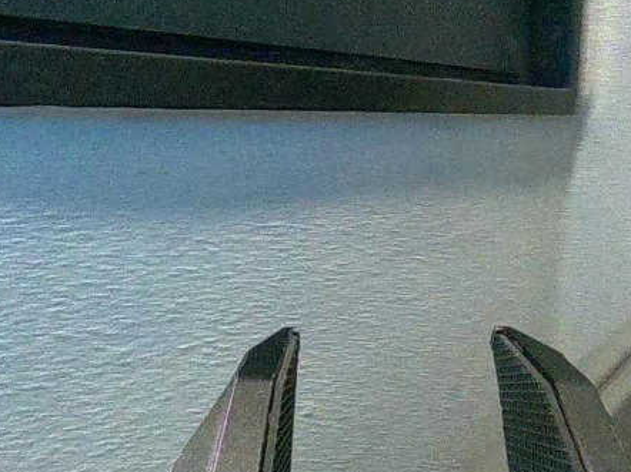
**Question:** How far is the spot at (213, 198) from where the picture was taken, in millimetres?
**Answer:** 311 millimetres

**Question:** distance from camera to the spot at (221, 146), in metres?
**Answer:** 0.311 metres

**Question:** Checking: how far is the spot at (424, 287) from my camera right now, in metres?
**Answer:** 0.458 metres

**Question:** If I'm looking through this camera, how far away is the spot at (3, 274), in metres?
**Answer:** 0.243 metres

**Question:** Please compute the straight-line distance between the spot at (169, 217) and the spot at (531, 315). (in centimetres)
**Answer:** 41.2 centimetres

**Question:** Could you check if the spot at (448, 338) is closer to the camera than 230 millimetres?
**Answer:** no

